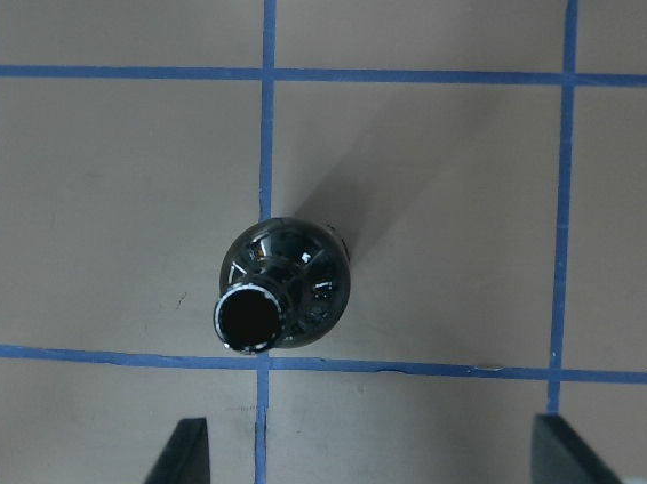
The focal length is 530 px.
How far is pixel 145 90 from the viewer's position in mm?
438

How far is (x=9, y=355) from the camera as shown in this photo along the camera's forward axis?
0.459 meters

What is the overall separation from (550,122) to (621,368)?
209mm

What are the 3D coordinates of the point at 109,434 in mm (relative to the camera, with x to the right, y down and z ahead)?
(-185, 166, 458)

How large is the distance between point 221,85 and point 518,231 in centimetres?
27.1

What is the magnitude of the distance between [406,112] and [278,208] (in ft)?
0.428

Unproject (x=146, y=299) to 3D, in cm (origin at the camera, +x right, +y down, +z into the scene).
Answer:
(-14.9, 4.9, 44.9)

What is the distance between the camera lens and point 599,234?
42.5 cm

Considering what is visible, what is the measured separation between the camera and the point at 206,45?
1.422 feet

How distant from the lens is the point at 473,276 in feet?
1.419

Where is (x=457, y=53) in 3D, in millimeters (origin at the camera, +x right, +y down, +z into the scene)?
(108, -152, 422)

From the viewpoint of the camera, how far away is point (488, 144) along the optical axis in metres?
0.425

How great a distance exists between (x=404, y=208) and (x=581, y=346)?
184mm

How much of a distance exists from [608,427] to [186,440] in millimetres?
417

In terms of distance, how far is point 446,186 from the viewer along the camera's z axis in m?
0.429

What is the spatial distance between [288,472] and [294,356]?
0.327ft

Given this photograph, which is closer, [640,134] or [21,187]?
[640,134]

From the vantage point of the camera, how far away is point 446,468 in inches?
17.48

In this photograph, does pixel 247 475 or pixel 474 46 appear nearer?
pixel 474 46

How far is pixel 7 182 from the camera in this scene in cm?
44.9

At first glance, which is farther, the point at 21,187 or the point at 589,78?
the point at 21,187
